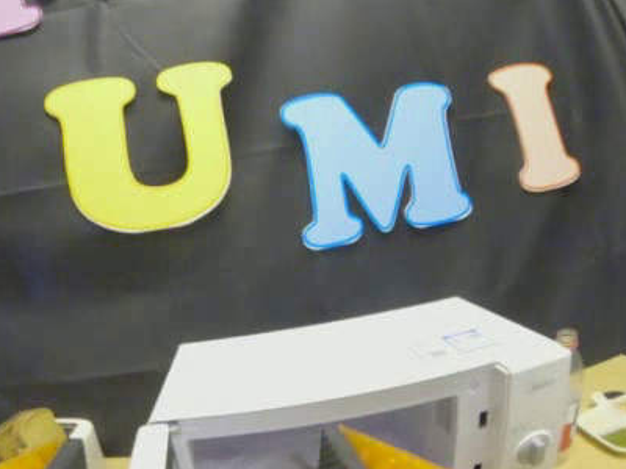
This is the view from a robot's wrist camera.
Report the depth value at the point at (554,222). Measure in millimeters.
1015 mm
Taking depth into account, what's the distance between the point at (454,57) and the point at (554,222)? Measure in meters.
0.457 m
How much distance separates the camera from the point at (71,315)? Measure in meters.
0.777 m
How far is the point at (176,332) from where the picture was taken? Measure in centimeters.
83.0 cm
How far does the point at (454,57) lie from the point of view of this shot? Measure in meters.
1.015 m
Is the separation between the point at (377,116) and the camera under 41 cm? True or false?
false
